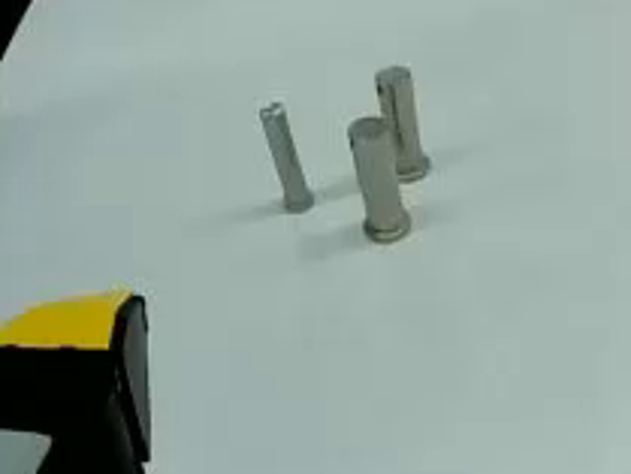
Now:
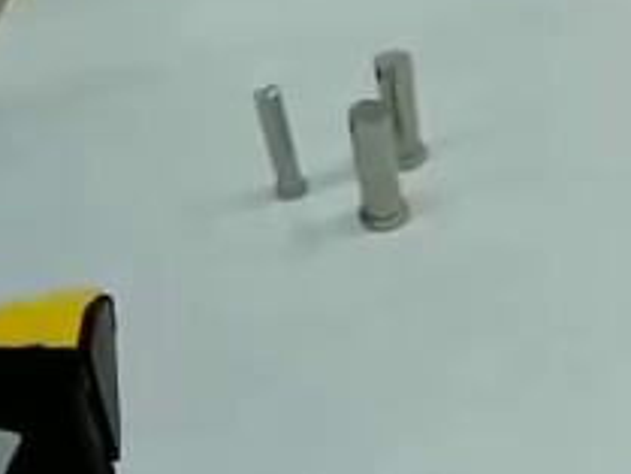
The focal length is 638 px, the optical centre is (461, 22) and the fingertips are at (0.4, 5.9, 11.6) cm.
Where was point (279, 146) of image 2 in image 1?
[285, 161]
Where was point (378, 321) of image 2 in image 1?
[382, 330]
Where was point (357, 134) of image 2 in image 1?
[358, 149]
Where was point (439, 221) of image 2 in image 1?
[442, 233]
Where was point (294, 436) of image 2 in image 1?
[301, 441]
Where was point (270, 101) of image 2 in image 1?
[275, 118]
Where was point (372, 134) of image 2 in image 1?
[373, 149]
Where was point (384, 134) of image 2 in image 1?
[385, 149]
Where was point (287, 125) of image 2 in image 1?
[292, 141]
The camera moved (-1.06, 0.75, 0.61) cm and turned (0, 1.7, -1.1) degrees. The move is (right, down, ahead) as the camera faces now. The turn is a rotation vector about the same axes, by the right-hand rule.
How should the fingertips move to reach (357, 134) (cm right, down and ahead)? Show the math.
In image 1: (358, 149)
Lens distortion: small
Without the rotation = (358, 149) rotated by (0, -1.7, 1.1) degrees = (336, 147)
Shift in x = 336 - 357 = -21 px
Pixels from centre = 336 - 461 = -125 px
Depth = (focal length × move right - pixels from centre × move ahead) / shift = (638 × (-1.06) - (-125) × 0.61) / (-21) = (-676.28 - (-76.25)) / (-21) = -600.03 / (-21) = 28.6 cm
Right of the camera = (x - centre x) × depth / focal length = (357 - 461) × 28.6 / 638 = -4.7 cm
Down from the camera = (y - centre y) × depth / focal length = (134 - 22) × 28.6 / 638 = 5.0 cm
From the fingertips = (right, down, depth) - fingertips = (-4.7, 5.0, 28.6) - (0.4, 5.9, 11.6) = (-5.1, -0.9, 17.0) cm
Would closing now pinch that exact spot? no
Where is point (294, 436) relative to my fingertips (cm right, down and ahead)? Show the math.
In image 1: (301, 441)
Lens distortion: too large to triangulate
Depth by eye ≈ 19.7 cm
Right of the camera ≈ -6.3 cm
Down from the camera ≈ 15.6 cm
From the fingertips = (right, down, depth) - fingertips = (-6.3, 15.6, 19.7) - (0.4, 5.9, 11.6) = (-6.7, 9.7, 8.1) cm
Would closing now pinch that exact spot? no
